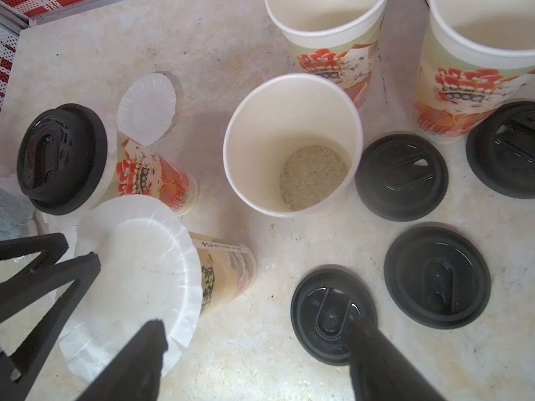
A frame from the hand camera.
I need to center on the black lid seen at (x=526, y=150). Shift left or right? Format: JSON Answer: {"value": "right"}
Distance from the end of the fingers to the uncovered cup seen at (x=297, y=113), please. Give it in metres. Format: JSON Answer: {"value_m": 0.163}
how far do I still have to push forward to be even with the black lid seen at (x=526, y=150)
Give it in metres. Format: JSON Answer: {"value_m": 0.183}
